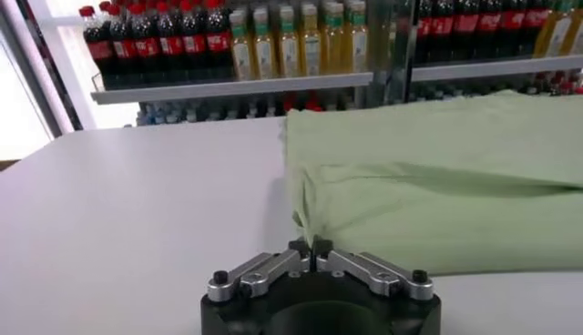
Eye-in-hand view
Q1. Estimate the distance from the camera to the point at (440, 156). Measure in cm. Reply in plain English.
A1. Looking through the camera, the point at (440, 156) is about 32.2 cm away.

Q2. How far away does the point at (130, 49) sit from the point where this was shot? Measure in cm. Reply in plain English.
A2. From where the picture was taken, the point at (130, 49) is about 89.6 cm away.

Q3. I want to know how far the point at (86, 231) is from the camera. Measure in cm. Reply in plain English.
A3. The point at (86, 231) lies at roughly 26.5 cm from the camera.

